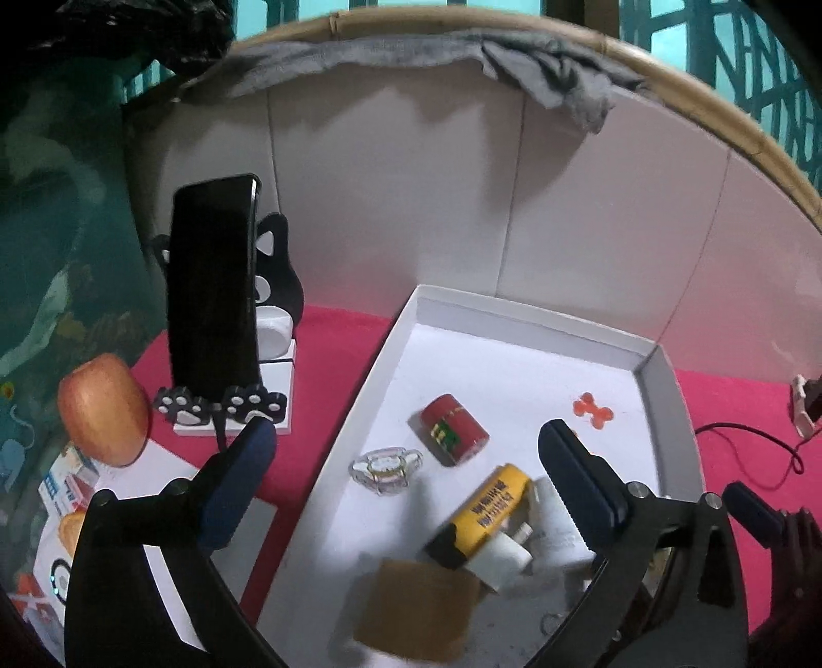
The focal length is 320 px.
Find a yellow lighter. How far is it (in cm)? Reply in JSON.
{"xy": [488, 509], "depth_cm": 16.3}
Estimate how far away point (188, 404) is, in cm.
17.7
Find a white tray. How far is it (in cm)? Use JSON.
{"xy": [519, 309], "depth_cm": 26.8}
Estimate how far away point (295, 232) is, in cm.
26.5
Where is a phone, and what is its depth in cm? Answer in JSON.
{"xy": [213, 288], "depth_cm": 18.7}
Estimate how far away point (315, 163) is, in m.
0.220
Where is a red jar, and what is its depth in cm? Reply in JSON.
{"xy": [455, 429], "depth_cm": 18.8}
